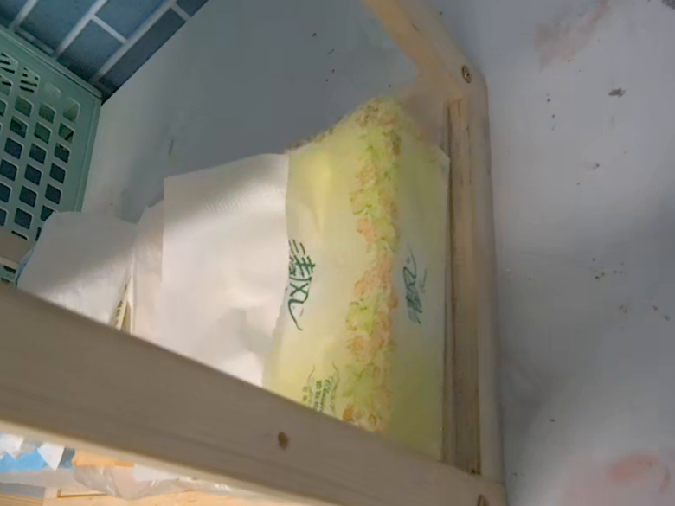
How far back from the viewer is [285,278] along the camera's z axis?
0.678ft

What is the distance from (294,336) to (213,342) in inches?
1.70

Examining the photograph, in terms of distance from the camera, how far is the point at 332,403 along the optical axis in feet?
0.554

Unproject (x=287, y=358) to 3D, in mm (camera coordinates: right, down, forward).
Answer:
(-17, 33, 188)

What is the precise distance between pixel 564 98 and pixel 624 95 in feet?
0.071

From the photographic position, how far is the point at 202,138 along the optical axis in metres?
0.428

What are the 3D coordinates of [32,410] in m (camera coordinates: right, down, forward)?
(-0.044, 0.021, 0.077)

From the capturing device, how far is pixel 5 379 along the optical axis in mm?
75

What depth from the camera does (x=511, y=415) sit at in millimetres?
215

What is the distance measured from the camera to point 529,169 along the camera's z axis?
0.254m

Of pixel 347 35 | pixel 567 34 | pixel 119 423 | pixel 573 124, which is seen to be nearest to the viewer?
pixel 119 423

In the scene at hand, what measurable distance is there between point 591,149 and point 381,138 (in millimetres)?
87

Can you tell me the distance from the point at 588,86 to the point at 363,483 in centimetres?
18.2

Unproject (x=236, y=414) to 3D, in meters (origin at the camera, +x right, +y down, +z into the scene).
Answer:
(-0.020, 0.029, 0.108)

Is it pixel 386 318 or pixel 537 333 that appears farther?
pixel 537 333

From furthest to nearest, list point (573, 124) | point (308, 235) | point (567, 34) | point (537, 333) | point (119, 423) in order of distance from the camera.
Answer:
point (567, 34)
point (573, 124)
point (537, 333)
point (308, 235)
point (119, 423)

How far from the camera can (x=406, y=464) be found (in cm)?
15.1

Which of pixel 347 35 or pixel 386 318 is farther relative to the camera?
pixel 347 35

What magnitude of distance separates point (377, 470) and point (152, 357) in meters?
0.070

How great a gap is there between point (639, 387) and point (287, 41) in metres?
0.295

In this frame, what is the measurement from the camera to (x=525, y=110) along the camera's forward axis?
10.49 inches

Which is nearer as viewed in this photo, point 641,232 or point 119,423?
point 119,423

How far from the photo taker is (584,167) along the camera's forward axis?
0.240 metres
